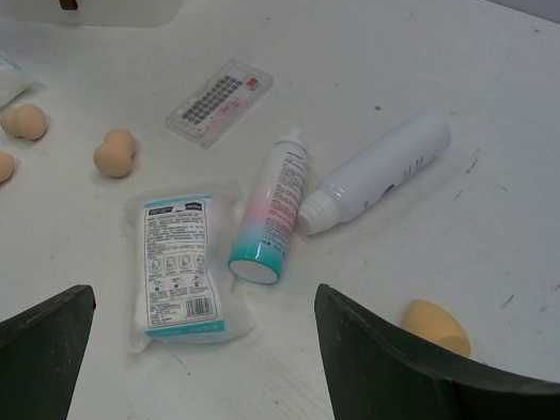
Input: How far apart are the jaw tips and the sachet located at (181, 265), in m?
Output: About 0.188 m
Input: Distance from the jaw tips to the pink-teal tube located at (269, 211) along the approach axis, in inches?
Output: About 6.4 in
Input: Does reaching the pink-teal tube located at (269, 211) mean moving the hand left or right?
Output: Right
